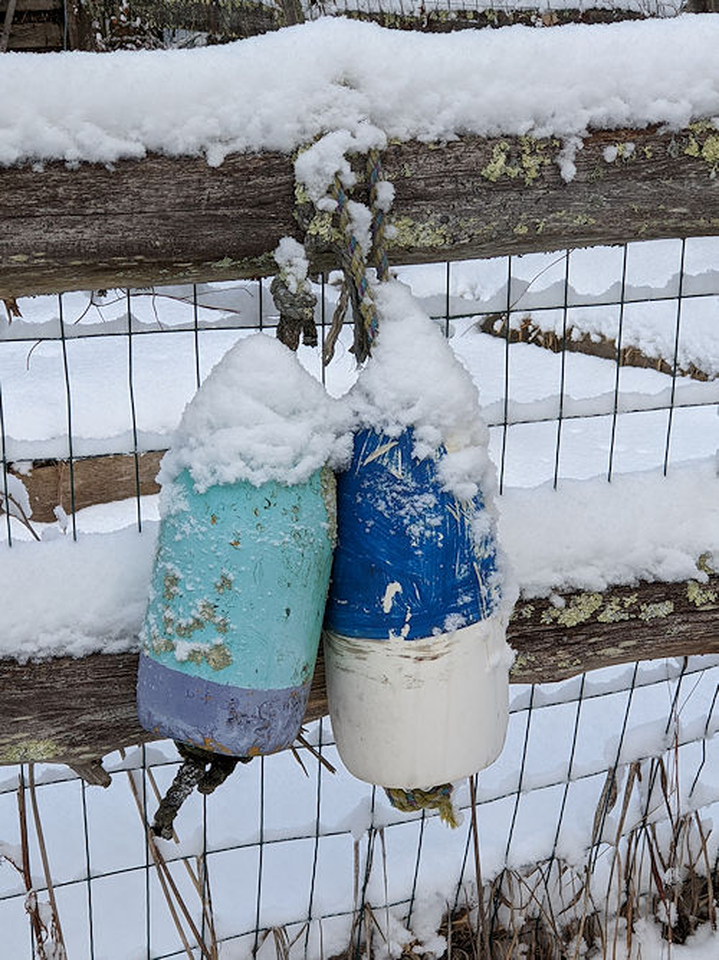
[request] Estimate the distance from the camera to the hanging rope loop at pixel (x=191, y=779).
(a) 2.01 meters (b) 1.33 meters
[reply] b
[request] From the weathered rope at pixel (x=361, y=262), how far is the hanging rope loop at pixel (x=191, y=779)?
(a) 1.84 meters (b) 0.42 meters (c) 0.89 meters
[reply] b
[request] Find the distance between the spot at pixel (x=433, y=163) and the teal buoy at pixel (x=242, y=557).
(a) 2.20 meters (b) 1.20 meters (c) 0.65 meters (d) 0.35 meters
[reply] d
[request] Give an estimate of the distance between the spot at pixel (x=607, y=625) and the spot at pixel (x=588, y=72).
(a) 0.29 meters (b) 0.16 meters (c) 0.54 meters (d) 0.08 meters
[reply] c
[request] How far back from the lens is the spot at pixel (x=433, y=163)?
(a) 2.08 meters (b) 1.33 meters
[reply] b
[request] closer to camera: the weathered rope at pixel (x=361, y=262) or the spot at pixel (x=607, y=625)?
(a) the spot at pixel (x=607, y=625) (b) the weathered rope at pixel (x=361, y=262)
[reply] b
